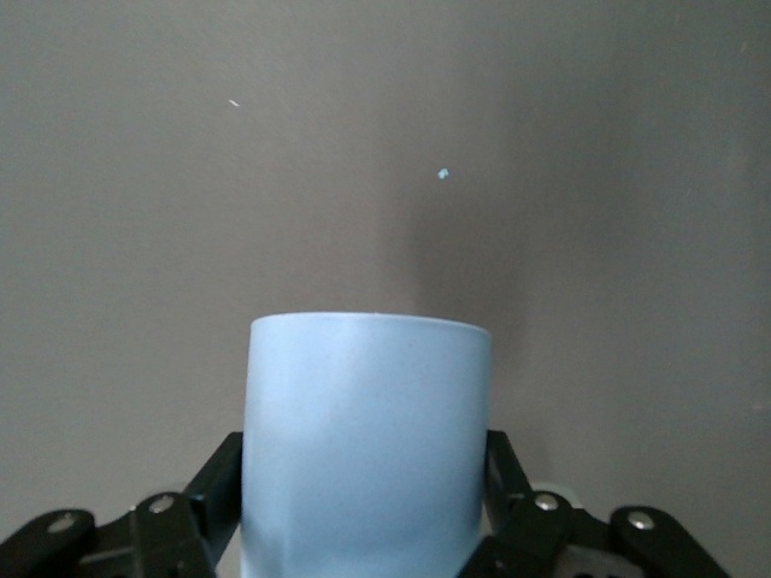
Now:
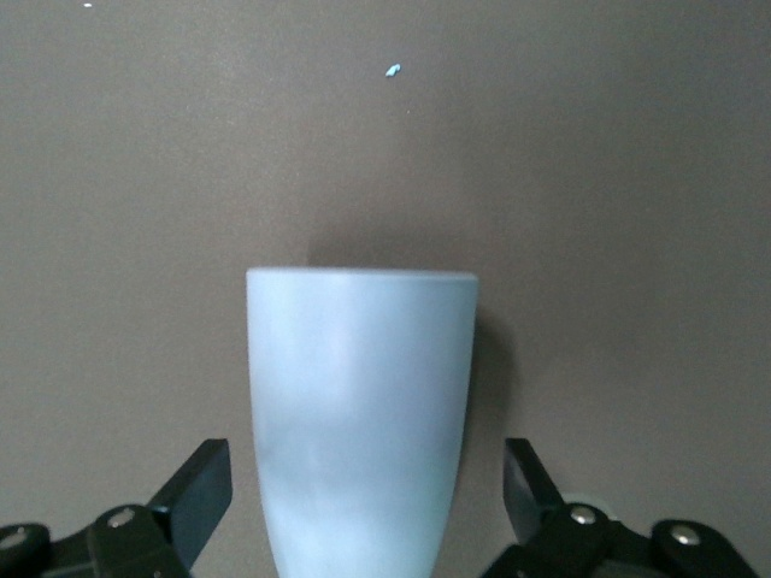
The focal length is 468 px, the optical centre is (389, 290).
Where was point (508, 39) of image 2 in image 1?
[519, 158]
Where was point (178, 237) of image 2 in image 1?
[285, 274]
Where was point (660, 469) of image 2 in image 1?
[583, 448]
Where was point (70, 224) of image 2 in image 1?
[209, 258]
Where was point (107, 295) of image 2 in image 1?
[234, 309]
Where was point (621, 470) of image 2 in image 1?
[559, 447]
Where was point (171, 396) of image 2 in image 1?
hidden
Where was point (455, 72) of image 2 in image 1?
[481, 178]
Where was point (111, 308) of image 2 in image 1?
[236, 318]
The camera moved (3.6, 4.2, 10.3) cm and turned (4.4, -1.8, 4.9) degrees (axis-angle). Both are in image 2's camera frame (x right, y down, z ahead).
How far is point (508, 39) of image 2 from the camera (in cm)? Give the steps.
Same point in image 1: (519, 158)
Lens distortion: small
With the camera's turn undone = (519, 158) rotated by (-4.4, 1.8, -4.9) degrees = (522, 184)
Disparity in y = 184 - 39 = 145 px
Pixels from centre = 184 - 290 = -106 px
Depth = (focal length · move down - pixels from centre · move ahead) / disparity = (468 · 4.2 - (-106) · 10.3) / 145 = (1965.6 - (-1091.8)) / 145 = 3057.4 / 145 = 21.1 cm
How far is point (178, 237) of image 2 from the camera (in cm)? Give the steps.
Same point in image 1: (285, 274)
Lens distortion: small
With the camera's turn undone = (285, 274) rotated by (-4.4, 1.8, -4.9) degrees = (301, 318)
Disparity in x = 301 - 178 = 123 px
Pixels from centre = 301 - 389 = -88 px
Depth = (focal length · move right - pixels from centre · move ahead) / disparity = (468 · 3.6 - (-88) · 10.3) / 123 = (1684.8 - (-906.4)) / 123 = 2591.2 / 123 = 21.1 cm
